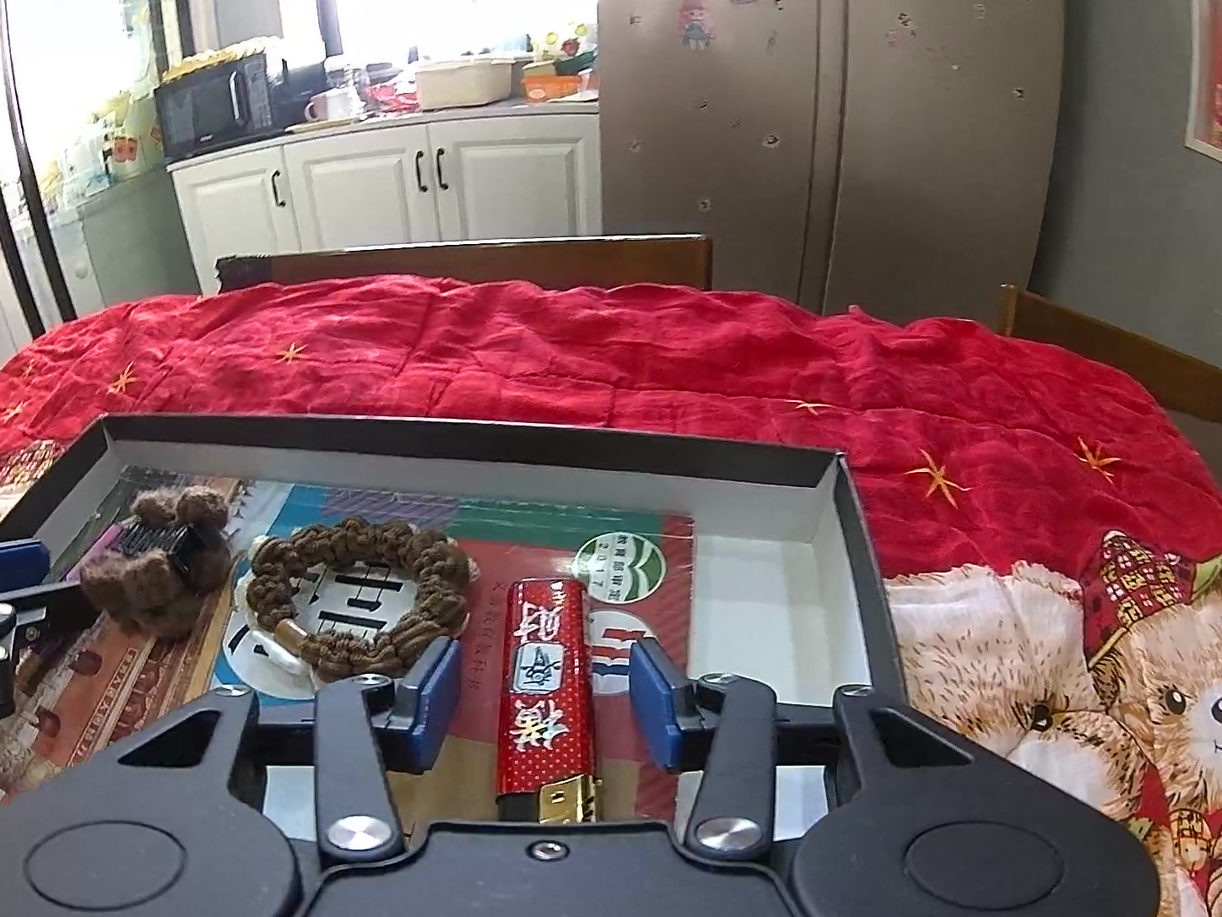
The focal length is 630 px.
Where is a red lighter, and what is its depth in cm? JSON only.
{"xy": [547, 694], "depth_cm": 15.7}
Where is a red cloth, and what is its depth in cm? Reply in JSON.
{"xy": [637, 361], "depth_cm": 31.6}
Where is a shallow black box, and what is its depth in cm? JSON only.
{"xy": [465, 440], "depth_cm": 22.0}
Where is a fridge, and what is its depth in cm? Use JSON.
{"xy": [820, 119], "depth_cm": 89.7}
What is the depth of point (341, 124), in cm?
141.1
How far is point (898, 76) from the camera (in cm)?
79.9
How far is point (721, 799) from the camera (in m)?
0.06
